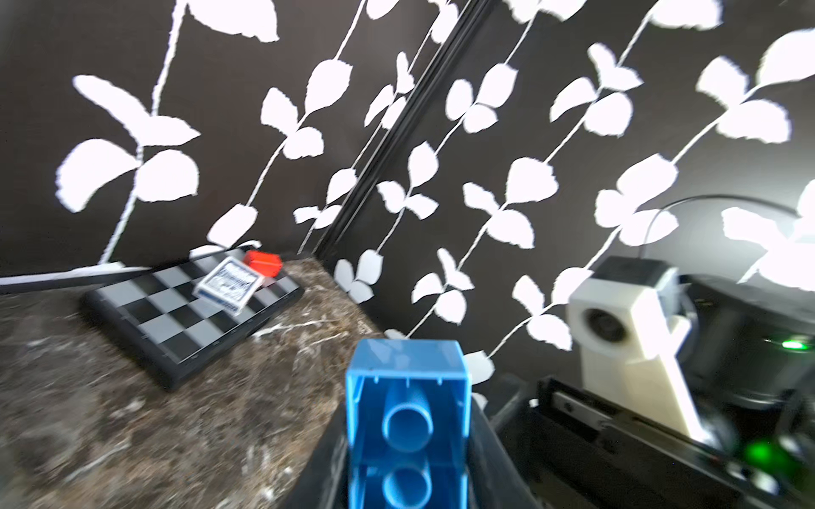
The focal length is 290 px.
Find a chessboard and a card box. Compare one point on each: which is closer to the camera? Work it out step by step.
Chessboard: pixel (177, 317), depth ≈ 36.7 cm
Card box: pixel (229, 286), depth ≈ 43.4 cm
Comparison: 36.7 < 43.4
Closer: chessboard
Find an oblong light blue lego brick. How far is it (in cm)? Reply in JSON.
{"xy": [408, 397], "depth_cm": 7.2}
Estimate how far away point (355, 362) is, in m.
0.075
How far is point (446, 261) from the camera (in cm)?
71.0
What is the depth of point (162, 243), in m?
0.447
